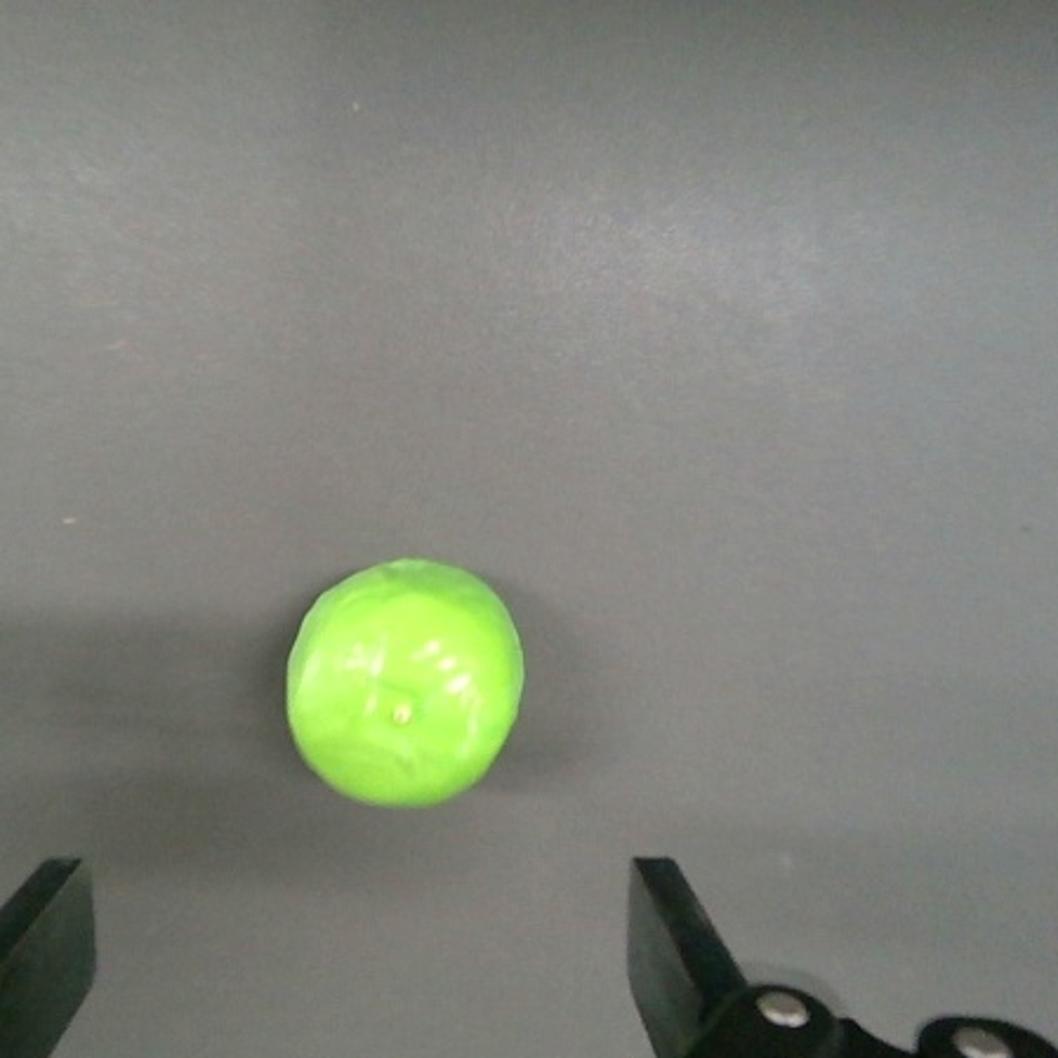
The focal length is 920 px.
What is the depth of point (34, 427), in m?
0.319
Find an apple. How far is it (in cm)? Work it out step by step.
Pixel: (404, 682)
Edges: (286, 683), (524, 683)
Span in the image = 524 - 286 = 238 px
True span: about 7.4 cm
Depth = focal length * true span / span in the image = 920 * 7.4 / 238 = 28.6 cm
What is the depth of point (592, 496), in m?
0.319
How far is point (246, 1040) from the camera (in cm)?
35.5
